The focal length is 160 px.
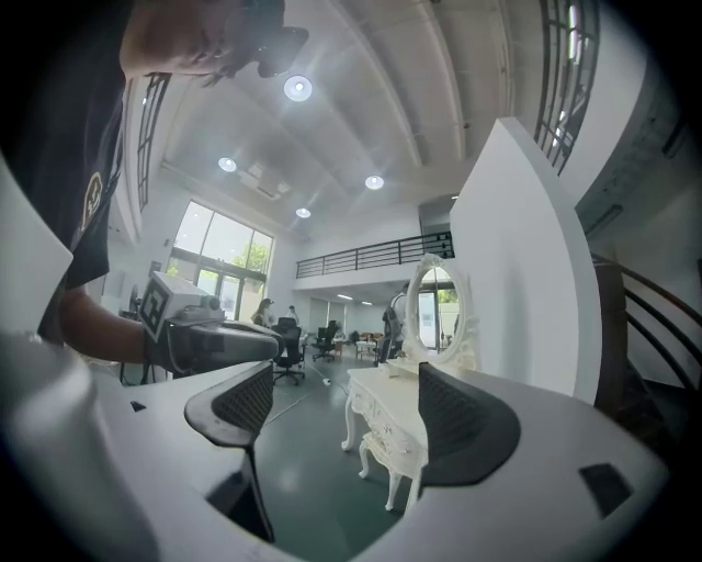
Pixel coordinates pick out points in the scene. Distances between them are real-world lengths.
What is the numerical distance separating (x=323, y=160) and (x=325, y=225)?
2516mm

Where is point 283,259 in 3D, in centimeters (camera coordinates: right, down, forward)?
(-243.6, -79.7, 587.1)

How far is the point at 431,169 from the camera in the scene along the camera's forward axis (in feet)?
13.467

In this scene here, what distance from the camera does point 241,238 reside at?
4829 mm

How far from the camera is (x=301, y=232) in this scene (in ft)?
20.610

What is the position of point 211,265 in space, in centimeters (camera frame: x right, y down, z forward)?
(-405.6, -47.2, 403.7)

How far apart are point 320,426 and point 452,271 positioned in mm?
1882

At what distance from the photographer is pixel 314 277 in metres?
5.780

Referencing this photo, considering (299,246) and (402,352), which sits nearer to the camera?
(402,352)

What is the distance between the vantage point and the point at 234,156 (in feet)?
10.210

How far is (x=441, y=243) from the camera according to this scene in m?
4.072

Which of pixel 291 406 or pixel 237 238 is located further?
pixel 237 238

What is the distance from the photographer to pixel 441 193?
4.111 metres

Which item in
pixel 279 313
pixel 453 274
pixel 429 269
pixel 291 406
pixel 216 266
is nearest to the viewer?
pixel 453 274

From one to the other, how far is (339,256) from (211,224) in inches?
165.75

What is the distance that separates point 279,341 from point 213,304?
4.91 inches

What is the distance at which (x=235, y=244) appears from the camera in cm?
465.2

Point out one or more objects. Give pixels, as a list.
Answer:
- oval mirror [436, 311]
